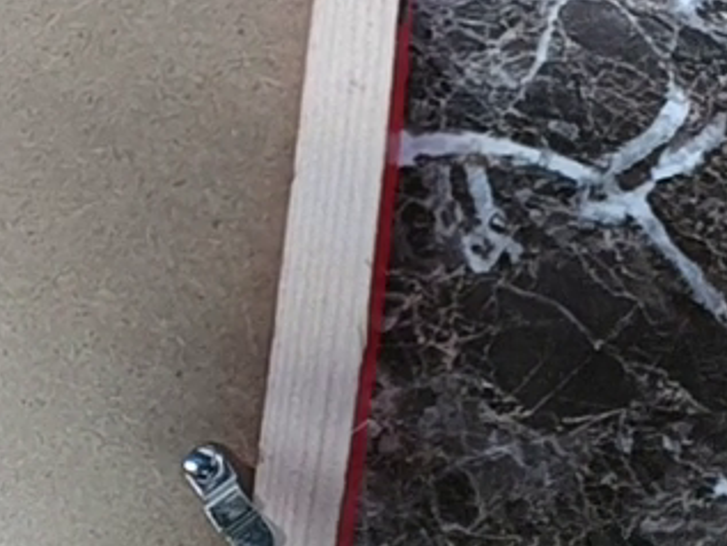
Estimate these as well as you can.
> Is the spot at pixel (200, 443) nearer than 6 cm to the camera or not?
No
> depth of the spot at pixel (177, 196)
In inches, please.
5.8 in
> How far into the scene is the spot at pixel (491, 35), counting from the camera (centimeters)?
15.0 cm
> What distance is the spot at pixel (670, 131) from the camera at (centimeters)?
14.4 cm
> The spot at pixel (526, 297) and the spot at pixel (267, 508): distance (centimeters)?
6.2 cm
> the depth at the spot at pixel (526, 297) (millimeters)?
147 mm
